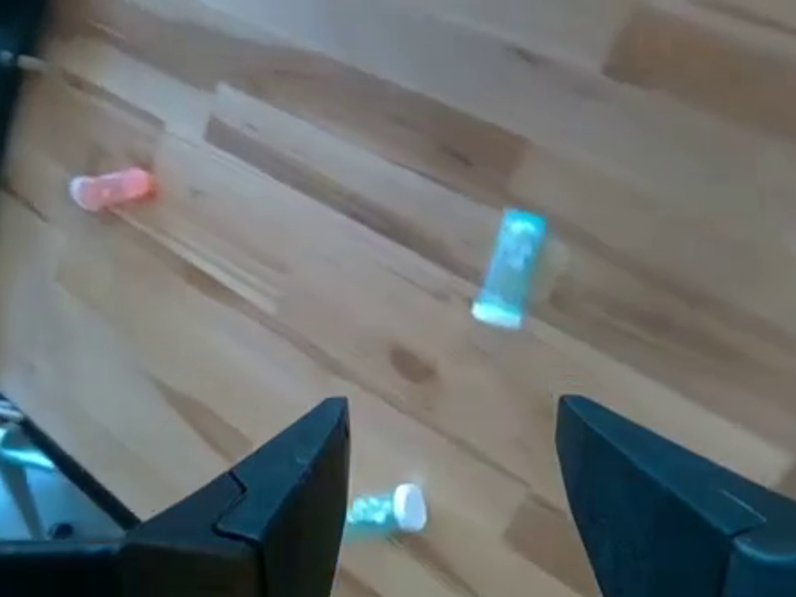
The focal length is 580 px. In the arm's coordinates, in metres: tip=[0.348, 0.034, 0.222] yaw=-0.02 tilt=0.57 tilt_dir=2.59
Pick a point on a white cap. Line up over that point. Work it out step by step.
White cap: pixel (409, 507)
Going straight down, the gripper lands at: (635, 325)
Error right in the image ≈ -0.129 m
Error up in the image ≈ -0.121 m
Image right, in the arm's axes = (cos(yaw), sin(yaw)) = (cos(-0.02), sin(-0.02)) = (1.000, -0.020)
Image up, in the arm's axes = (-sin(yaw), cos(yaw)) = (0.020, 1.000)
Move = error right * image right + error up * image up = -0.129 * (1.000, -0.020) + (-0.121) * (0.020, 1.000) = (-0.131, -0.118) m
New position = tip + move = (0.348, 0.034) + (-0.131, -0.118) = (0.217, -0.084) m
Length of the move = sqrt((-0.131)^2 + (-0.118)^2) = 0.176 m
Lined up before the move (within 0.02 m)? 0.176 >= 0.02, so no
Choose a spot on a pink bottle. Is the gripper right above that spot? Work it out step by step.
Pink bottle: pixel (98, 192)
Going straight down, the gripper lands at: (635, 325)
Error right in the image ≈ -0.393 m
Error up in the image ≈ 0.091 m
Image right, in the arm's axes = (cos(yaw), sin(yaw)) = (cos(-0.02), sin(-0.02)) = (1.000, -0.020)
Image up, in the arm's axes = (-sin(yaw), cos(yaw)) = (0.020, 1.000)
Move = error right * image right + error up * image up = -0.393 * (1.000, -0.020) + 0.091 * (0.020, 1.000) = (-0.391, 0.099) m
New position = tip + move = (0.348, 0.034) + (-0.391, 0.099) = (-0.043, 0.133) m
Length of the move = sqrt((-0.391)^2 + 0.099^2) = 0.403 m
Lined up (within 0.02 m)? 0.403 >= 0.02, so no
